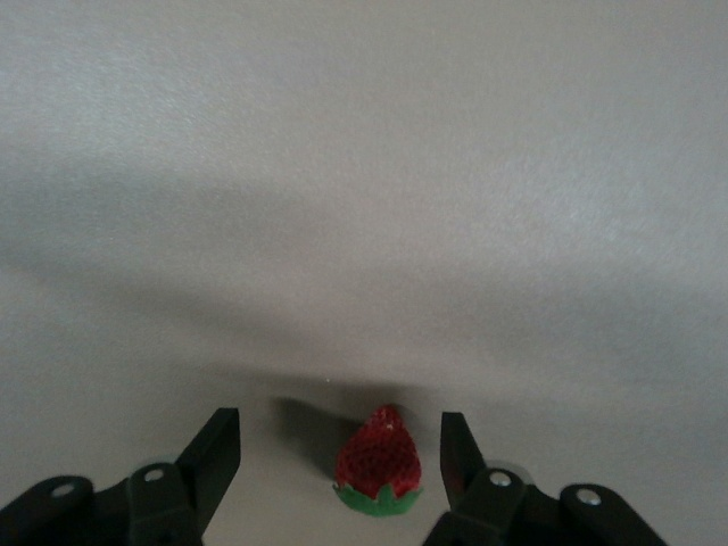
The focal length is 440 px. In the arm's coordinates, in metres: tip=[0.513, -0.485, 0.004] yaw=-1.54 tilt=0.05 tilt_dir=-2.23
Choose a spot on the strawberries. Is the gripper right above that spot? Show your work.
Strawberries: pixel (381, 464)
Going straight down, the gripper lands at: (339, 443)
Error right in the picture ≈ 0.015 m
Error up in the picture ≈ -0.002 m
Picture right, in the arm's axes = (cos(yaw), sin(yaw)) = (cos(-1.54), sin(-1.54)) = (0.031, -1.000)
Picture up, in the arm's axes = (-sin(yaw), cos(yaw)) = (1.000, 0.031)
Move = error right × picture right + error up × picture up = 0.015 × (0.031, -1.000) + (-0.002) × (1.000, 0.031) = (-0.002, -0.015) m
Goal = tip + move = (0.513, -0.485) + (-0.002, -0.015) = (0.511, -0.500) m
Distance to move = √((-0.002)² + (-0.015)²) = 0.015 m
Lined up (within 0.02 m)? 0.015 < 0.02, so yes
